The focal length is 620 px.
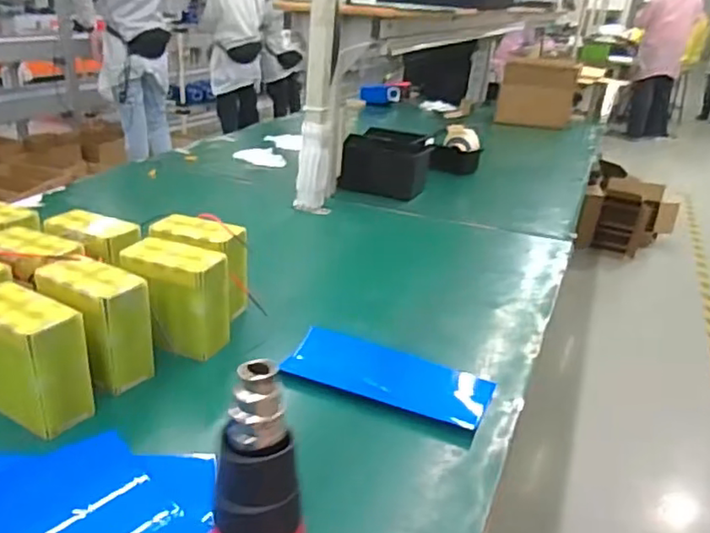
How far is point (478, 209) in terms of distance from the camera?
168.2 centimetres

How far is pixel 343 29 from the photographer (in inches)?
57.45

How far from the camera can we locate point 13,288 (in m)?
0.727

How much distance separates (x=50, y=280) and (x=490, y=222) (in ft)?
3.659

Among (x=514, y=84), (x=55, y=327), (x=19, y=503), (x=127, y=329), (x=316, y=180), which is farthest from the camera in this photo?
(x=514, y=84)

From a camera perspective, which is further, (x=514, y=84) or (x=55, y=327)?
(x=514, y=84)

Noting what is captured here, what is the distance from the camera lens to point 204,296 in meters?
0.843

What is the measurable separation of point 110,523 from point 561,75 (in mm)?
2573

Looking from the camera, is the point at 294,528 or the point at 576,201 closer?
the point at 294,528

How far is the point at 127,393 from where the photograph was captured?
79.2cm

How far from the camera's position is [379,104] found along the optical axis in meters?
2.852

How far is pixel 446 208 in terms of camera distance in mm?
1663

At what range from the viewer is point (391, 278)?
1372 millimetres

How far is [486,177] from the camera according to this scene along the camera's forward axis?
1975 millimetres

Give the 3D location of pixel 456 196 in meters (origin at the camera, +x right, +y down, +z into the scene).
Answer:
(0.272, -0.184, 1.752)

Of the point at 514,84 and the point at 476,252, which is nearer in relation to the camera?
the point at 476,252

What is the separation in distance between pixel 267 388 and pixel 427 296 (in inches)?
37.35

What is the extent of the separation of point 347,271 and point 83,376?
0.731 meters

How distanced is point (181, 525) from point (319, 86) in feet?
3.565

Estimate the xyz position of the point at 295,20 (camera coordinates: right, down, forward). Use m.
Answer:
(-0.142, -0.564, 1.515)

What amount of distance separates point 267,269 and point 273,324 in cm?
25.3

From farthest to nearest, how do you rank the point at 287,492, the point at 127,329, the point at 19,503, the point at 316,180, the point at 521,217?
the point at 521,217
the point at 316,180
the point at 127,329
the point at 19,503
the point at 287,492

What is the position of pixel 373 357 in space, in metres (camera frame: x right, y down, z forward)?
(0.026, 0.132, 0.883)
